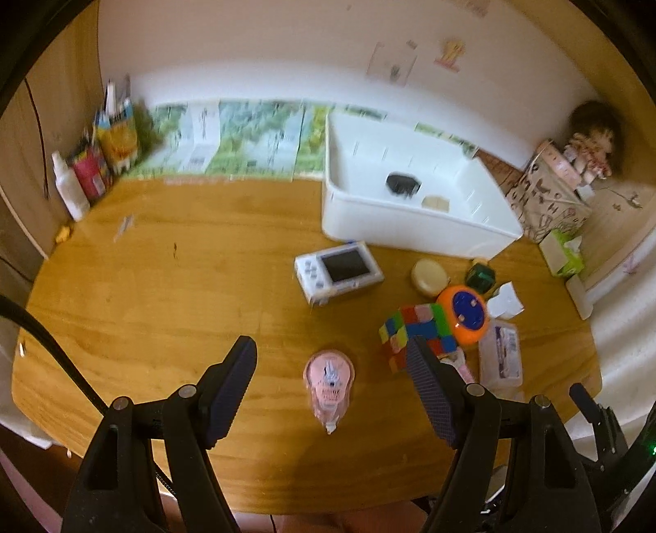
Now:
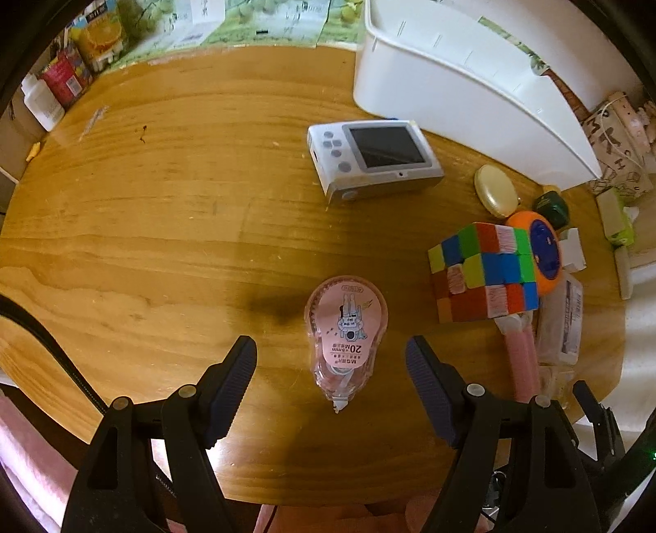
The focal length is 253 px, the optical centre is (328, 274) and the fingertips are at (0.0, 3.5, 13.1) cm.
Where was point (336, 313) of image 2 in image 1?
[322, 371]
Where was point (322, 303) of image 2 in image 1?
[313, 367]
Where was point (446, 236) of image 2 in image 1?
[387, 318]
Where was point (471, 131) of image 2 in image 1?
[406, 239]
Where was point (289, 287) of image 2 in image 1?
[292, 360]
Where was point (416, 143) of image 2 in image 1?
[364, 260]
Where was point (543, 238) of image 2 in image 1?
[467, 302]
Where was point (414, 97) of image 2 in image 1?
[363, 226]
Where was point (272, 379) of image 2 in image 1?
[284, 418]
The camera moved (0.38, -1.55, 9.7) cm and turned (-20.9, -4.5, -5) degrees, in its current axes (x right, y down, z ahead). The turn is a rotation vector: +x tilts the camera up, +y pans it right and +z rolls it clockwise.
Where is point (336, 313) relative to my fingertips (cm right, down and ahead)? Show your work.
Match in image 1: (322, 371)
Lens distortion: too large to triangulate
Depth by eye ≈ 13.5 cm
Right of the camera = (x - centre x) * depth / focal length = (336 - 328) * 13.5 / 253 = 0.4 cm
Down from the camera = (y - centre y) * depth / focal length = (313 - 274) * 13.5 / 253 = 2.1 cm
Offset = (right, down, depth) - fingertips = (0.4, 2.1, 13.5) - (0.0, 3.5, 13.1) = (0.4, -1.4, 0.4) cm
Between the fingers? maybe
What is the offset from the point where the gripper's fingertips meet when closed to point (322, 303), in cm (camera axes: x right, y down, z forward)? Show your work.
Match in image 1: (313, 367)
Lens distortion: too large to triangulate
Depth by eye ≈ 13.6 cm
Right of the camera = (x - centre x) * depth / focal length = (322 - 328) * 13.6 / 253 = -0.3 cm
Down from the camera = (y - centre y) * depth / focal length = (303 - 274) * 13.6 / 253 = 1.6 cm
Offset = (right, down, depth) - fingertips = (-0.3, 1.6, 13.6) - (0.0, 3.5, 13.1) = (-0.3, -1.9, 0.5) cm
Between the fingers? maybe
